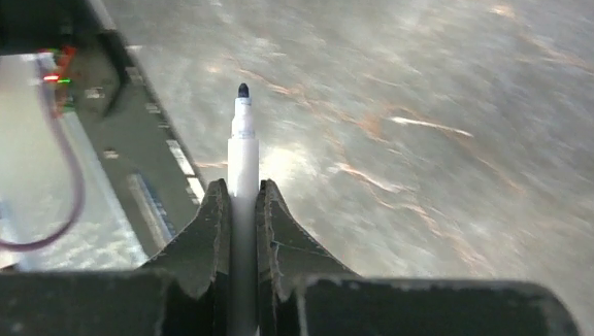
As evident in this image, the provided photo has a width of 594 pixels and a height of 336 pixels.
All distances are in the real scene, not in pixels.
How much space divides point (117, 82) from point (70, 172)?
0.537 ft

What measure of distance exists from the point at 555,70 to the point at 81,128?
1.247 ft

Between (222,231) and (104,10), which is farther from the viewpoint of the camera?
(104,10)

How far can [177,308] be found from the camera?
0.04 metres

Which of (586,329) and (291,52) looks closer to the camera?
(586,329)

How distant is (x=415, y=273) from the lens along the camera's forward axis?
22.4 cm

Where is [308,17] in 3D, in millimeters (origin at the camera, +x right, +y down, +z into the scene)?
(6, -76, 223)

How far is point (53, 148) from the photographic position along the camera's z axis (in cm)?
46.6

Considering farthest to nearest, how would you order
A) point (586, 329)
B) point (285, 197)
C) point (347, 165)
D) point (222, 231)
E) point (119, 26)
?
point (119, 26), point (285, 197), point (347, 165), point (586, 329), point (222, 231)

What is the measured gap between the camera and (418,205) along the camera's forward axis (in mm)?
214

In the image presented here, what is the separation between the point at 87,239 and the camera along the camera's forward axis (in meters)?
0.46

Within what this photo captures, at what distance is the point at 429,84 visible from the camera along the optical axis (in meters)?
0.20

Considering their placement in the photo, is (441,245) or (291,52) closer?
(441,245)

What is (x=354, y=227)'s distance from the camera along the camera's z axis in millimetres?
239

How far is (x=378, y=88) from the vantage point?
0.21m

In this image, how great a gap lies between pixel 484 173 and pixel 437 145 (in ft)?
0.07

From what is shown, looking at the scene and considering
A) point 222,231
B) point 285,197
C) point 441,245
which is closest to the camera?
point 222,231

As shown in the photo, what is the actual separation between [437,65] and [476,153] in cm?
4.0

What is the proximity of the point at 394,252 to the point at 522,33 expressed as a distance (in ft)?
0.37

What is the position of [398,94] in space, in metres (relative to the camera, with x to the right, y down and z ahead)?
(0.045, -0.033, 0.205)

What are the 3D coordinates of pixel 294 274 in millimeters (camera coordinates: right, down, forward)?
(-1, 18, 76)

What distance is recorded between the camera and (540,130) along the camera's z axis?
0.17 m

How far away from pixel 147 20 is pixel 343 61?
6.54 inches
